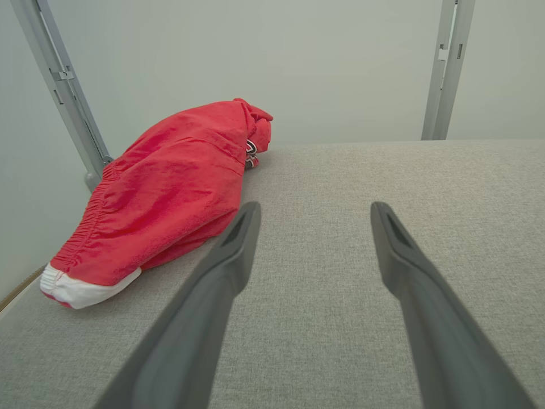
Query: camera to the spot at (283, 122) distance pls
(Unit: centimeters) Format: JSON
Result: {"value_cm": 79.2}
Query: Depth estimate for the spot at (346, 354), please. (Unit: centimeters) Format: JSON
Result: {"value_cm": 19.4}
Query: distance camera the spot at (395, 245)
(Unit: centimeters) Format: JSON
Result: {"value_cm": 8.1}
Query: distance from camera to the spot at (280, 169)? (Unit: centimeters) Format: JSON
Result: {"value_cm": 41.8}
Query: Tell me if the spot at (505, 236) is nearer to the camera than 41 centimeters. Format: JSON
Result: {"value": true}
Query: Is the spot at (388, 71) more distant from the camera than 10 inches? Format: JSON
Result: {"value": true}
